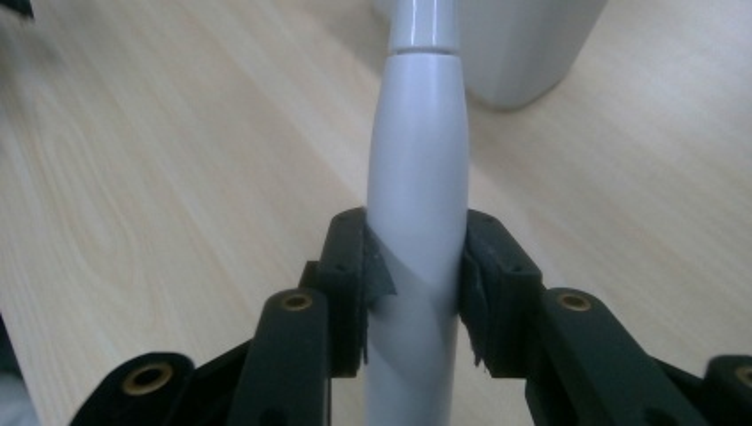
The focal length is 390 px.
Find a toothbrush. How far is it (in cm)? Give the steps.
Position in the image: (415, 217)
Edge pixels: (367, 212), (465, 213)
Apparent size = sqrt((465 - 367)**2 + (213 - 212)**2) = 98 px
Real size ~ 2.2 cm
Distance = focal length * real size / apparent size = 390 * 2.2 / 98 = 8.8 cm
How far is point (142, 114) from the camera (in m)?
0.256
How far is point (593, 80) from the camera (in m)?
0.238
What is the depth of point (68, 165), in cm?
24.4
